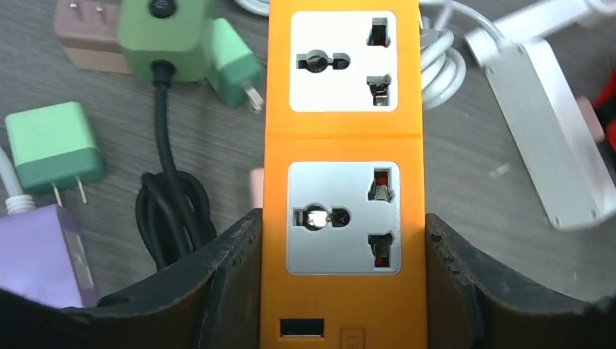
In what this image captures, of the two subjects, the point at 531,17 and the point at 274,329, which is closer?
the point at 274,329

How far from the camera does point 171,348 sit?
0.068 metres

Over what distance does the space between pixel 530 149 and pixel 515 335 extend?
342 millimetres

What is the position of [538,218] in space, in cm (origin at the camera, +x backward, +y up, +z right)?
(-35.7, -3.8, 20.0)

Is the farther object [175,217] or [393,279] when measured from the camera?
[175,217]

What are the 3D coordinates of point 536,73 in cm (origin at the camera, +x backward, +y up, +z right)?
(-33.0, 8.1, 18.4)

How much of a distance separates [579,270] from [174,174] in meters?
0.337

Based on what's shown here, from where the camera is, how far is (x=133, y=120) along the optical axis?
30.1 centimetres

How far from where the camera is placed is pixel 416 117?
12.4cm

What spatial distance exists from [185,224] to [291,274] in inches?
6.26

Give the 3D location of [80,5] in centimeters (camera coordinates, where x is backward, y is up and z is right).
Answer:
(-26.4, 9.9, -13.2)

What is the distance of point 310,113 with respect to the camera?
0.127 metres

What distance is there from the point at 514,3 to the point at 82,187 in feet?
1.336

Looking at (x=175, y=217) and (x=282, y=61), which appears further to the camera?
(x=175, y=217)

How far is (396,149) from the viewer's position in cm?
12.3

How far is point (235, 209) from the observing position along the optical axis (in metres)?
0.303

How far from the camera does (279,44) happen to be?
0.131 metres

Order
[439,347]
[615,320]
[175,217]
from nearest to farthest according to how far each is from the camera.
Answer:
[615,320]
[439,347]
[175,217]

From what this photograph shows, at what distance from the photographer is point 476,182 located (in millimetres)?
351

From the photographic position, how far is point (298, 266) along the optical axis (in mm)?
122

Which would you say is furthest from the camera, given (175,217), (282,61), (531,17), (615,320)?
(531,17)

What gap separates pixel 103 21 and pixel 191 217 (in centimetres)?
12.7

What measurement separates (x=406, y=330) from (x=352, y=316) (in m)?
0.015
